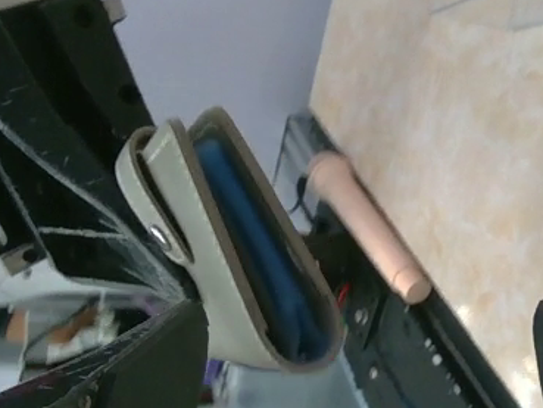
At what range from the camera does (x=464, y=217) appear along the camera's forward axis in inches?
17.93

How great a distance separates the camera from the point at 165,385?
12.3cm

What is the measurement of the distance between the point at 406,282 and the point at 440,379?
88 millimetres

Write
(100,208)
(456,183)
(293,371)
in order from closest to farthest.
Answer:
(293,371) < (100,208) < (456,183)

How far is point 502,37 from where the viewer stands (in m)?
0.423

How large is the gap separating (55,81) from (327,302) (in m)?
0.148

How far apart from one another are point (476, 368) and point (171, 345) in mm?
354

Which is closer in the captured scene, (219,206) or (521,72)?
(219,206)

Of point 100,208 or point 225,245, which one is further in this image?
point 100,208

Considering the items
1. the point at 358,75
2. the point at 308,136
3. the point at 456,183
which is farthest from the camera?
the point at 308,136

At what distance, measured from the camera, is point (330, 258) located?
65.0 cm

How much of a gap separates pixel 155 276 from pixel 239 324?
0.187 ft

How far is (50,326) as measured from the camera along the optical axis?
94.2cm

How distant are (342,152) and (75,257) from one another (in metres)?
0.479

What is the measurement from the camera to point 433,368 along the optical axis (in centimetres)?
47.8

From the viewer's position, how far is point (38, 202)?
0.846 feet

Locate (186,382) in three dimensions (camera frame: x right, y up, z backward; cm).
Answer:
(-1.7, -3.7, -13.5)

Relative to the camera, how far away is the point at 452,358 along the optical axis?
461mm

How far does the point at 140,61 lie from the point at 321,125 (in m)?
0.241

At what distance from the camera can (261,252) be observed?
0.167 meters

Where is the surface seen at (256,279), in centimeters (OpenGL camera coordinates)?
(-0.3, -1.9, -16.8)

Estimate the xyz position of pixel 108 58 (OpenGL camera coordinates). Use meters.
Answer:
(-0.060, 0.055, -0.256)

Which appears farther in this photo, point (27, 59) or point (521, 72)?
point (521, 72)
